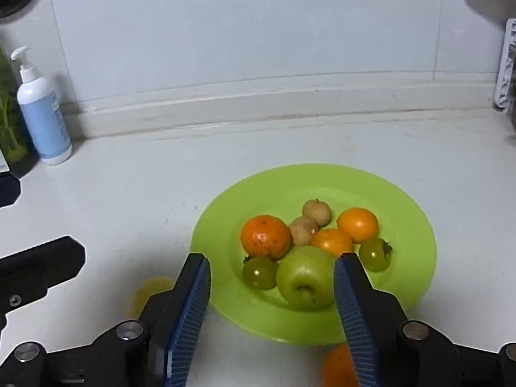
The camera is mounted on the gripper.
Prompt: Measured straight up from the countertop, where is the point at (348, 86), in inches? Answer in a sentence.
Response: Its height is 1.8 inches.

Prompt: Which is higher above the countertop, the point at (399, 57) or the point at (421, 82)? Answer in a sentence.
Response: It's the point at (399, 57).

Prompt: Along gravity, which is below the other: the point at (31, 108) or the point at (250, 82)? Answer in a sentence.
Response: The point at (250, 82) is lower.

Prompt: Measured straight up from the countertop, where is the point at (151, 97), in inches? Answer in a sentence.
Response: It's 2.0 inches up.

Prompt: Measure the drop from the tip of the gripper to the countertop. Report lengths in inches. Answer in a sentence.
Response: The drop is 5.9 inches.

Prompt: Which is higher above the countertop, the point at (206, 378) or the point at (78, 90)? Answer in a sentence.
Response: The point at (78, 90) is higher.

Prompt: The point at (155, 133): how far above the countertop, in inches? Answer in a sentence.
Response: Its height is 0.0 inches.

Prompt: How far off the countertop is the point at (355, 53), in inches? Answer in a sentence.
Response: It's 3.7 inches up.

